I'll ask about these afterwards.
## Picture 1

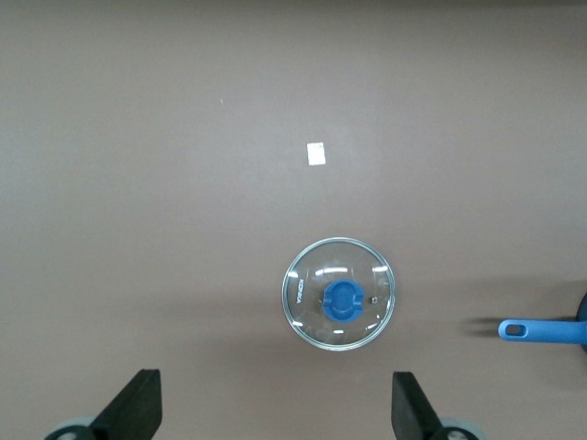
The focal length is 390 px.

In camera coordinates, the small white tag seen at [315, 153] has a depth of 23 in.
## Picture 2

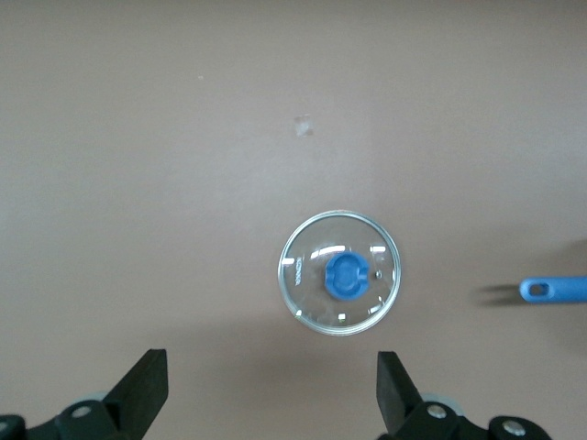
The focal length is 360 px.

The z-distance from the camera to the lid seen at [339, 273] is 18 in.
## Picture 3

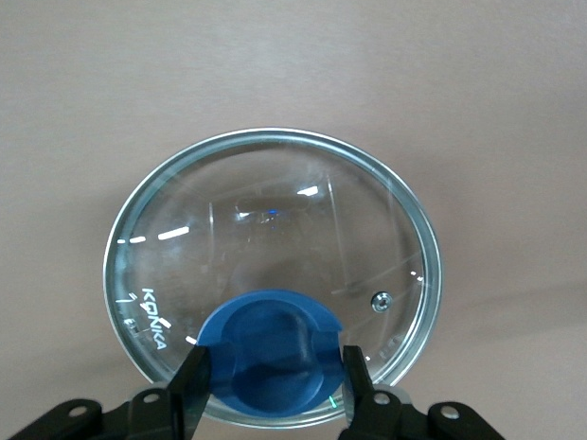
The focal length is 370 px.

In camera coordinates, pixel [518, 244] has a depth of 9 in.
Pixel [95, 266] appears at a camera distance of 8 in.
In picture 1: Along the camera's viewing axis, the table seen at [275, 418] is 23 in out.
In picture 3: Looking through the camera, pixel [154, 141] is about 7 in away.
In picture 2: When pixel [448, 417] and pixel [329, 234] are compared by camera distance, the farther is pixel [329, 234].
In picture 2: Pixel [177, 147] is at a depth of 19 in.
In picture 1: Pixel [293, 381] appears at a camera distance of 23 in.
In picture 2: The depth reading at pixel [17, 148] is 19 in.
